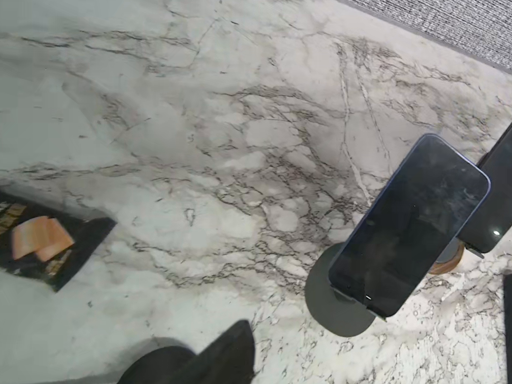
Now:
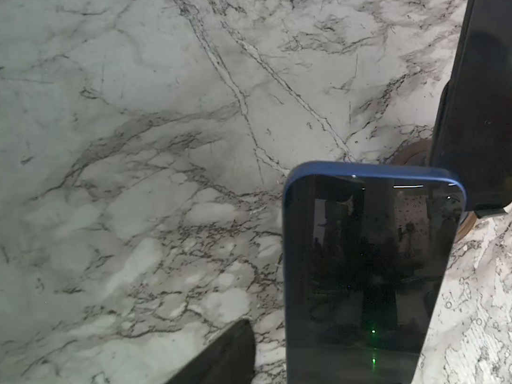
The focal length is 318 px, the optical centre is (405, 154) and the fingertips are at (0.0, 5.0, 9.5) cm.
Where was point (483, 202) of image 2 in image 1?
[470, 241]
